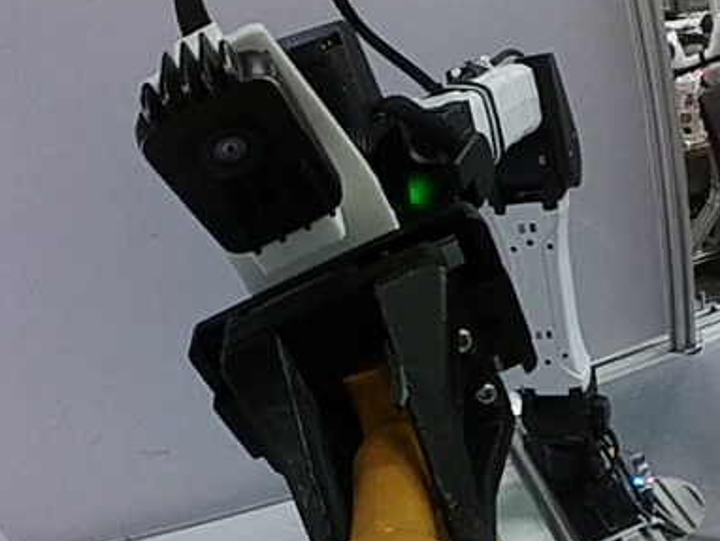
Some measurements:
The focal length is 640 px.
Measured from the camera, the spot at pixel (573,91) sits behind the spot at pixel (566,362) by 5.5 inches.
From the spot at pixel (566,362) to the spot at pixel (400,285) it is 17.8 inches.
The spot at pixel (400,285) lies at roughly 6.5 inches from the camera.
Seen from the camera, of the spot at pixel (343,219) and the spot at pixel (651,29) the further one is the spot at pixel (651,29).
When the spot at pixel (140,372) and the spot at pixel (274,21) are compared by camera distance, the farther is the spot at pixel (140,372).
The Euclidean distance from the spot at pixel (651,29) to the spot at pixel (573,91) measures 4.9 inches.
